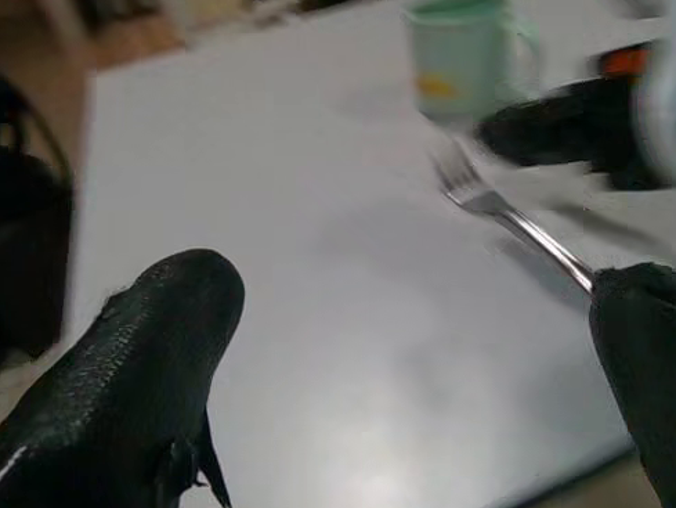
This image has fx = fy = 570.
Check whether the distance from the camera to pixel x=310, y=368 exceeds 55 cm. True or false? false
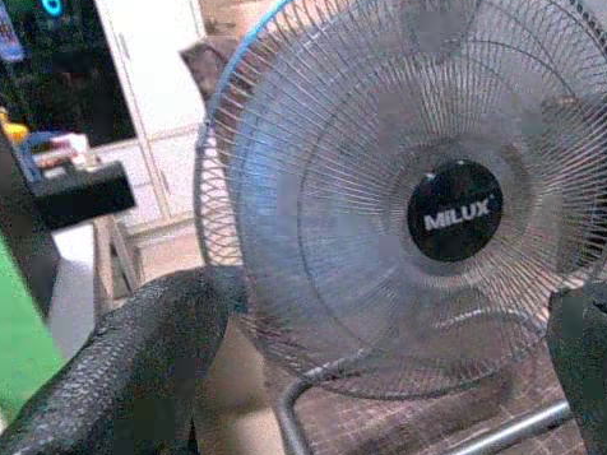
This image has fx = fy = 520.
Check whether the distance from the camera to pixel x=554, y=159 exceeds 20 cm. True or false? true
